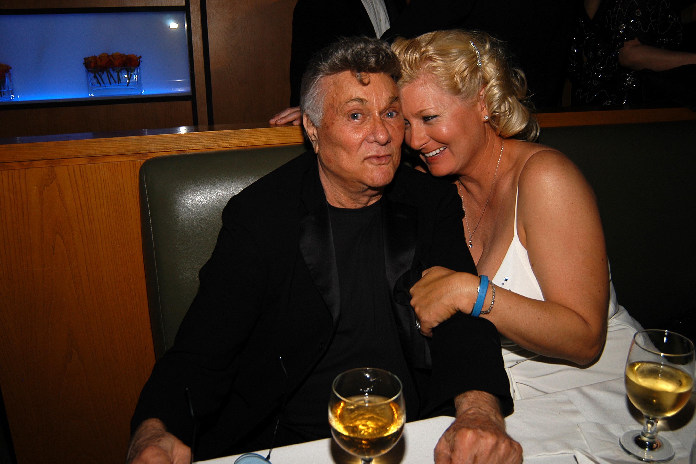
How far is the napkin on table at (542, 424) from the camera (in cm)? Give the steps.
Edges: (505, 421), (586, 421)
Actual size ≈ 14.4 cm
Apparent size = 586 - 505 = 81 px
Focal length ≈ 470 px
Depth = focal length · actual size / apparent size = 470 · 14.4 / 81 = 83.6 cm
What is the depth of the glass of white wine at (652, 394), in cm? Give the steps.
Edges: (662, 329), (653, 461)
Actual size ≈ 22.2 cm
Apparent size = √((662 - 653)² + (461 - 329)²) = 132 px
Depth = focal length · actual size / apparent size = 470 · 22.2 / 132 = 79.0 cm
